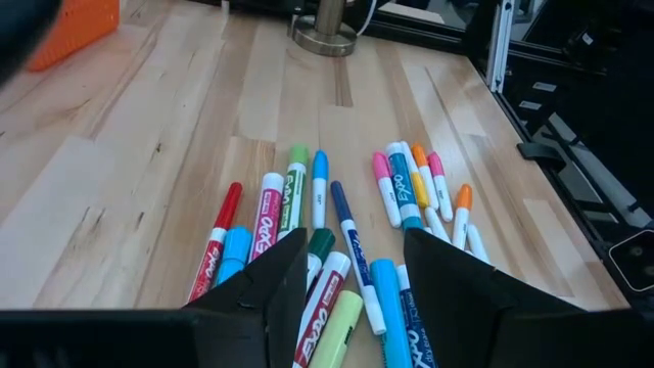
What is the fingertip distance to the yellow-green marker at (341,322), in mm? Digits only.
119
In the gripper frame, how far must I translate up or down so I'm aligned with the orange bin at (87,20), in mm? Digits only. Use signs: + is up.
104
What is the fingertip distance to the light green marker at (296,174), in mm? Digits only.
179
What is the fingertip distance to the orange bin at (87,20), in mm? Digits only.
419
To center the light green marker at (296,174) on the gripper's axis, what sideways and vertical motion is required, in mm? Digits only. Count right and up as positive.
-38, -31
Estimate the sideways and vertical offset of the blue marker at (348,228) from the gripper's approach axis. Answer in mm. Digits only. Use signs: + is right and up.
5, -65
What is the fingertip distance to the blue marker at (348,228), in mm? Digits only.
153
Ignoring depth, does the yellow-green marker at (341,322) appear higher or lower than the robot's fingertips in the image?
lower
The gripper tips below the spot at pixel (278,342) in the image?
no
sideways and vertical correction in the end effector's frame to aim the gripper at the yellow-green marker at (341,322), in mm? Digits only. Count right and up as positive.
-2, -96
